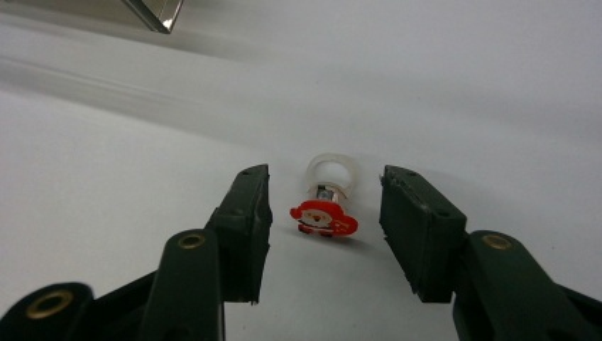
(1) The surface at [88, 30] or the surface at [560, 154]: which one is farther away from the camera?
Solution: the surface at [88, 30]
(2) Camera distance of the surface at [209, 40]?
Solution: 6.1 in
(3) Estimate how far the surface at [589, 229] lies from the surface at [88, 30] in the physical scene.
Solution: 9.8 in
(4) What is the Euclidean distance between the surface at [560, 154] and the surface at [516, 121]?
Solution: 0.8 in
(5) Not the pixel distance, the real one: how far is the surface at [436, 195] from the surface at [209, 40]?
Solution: 5.2 in
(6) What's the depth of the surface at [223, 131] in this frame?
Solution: 5.6 in
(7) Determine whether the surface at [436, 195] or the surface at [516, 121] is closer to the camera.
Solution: the surface at [436, 195]
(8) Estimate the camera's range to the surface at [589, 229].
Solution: 4.4 in
